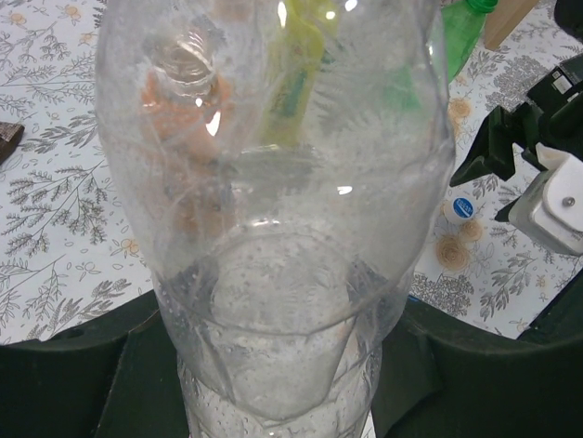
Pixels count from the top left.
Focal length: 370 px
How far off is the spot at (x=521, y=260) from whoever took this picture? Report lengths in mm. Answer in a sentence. The distance from the camera to the spot at (x=521, y=260) is 418 mm.
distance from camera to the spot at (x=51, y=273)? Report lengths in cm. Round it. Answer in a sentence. The distance from the camera to the spot at (x=51, y=273) is 32 cm.
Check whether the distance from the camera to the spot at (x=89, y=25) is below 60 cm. Yep.
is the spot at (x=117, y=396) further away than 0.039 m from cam Yep.
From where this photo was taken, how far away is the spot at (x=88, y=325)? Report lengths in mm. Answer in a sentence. The distance between the lens and the spot at (x=88, y=325) is 81 mm.
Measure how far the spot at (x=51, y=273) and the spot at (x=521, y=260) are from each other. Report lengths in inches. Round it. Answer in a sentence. A string stretched from the spot at (x=51, y=273) to the spot at (x=521, y=260) would measure 19 in.
